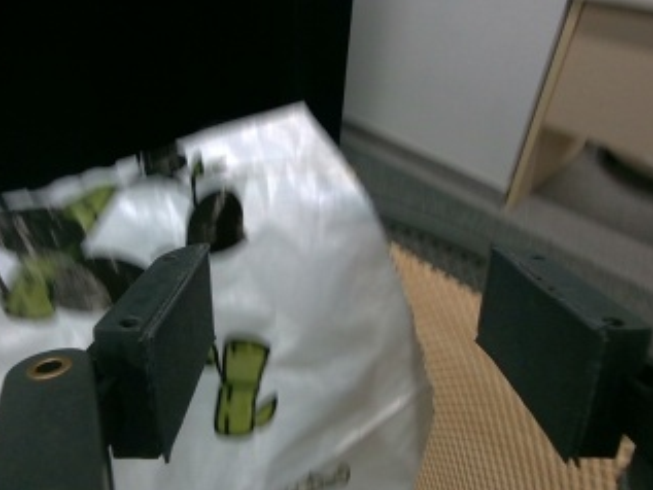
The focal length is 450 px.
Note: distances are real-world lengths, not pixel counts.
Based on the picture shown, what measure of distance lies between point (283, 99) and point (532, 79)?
2.621ft

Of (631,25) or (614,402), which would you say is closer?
(614,402)

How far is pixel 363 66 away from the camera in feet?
5.687

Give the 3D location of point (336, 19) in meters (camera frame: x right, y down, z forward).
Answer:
(0.032, -0.726, 1.436)

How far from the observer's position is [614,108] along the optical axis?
1.241m

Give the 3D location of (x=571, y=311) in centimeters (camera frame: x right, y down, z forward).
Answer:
(3.9, 1.1, 7.2)

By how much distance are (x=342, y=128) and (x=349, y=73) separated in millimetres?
250

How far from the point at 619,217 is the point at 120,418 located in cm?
182.7

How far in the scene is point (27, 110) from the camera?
1.123m

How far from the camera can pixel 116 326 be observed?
6.7 cm

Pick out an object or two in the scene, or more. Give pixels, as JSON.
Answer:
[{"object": "bag", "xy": [307, 307]}]

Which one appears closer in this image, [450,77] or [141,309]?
[141,309]

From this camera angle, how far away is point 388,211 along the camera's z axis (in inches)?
62.10

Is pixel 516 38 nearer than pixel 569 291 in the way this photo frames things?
No

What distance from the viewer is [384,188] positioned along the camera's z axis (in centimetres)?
168.2

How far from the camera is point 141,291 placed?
7.9cm

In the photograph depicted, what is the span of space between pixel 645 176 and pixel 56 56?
197.4 cm

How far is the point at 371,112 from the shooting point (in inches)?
71.57
